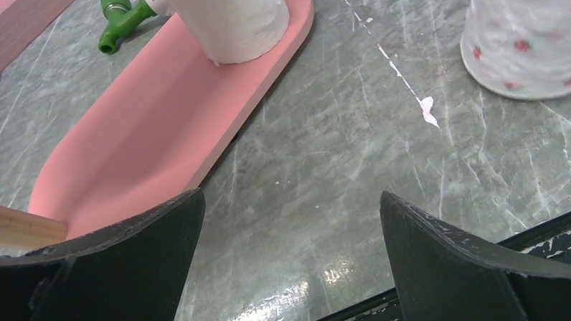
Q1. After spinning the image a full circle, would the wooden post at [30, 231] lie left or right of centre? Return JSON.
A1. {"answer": "left"}

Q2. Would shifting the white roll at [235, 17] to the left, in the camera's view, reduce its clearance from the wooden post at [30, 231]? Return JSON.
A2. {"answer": "yes"}

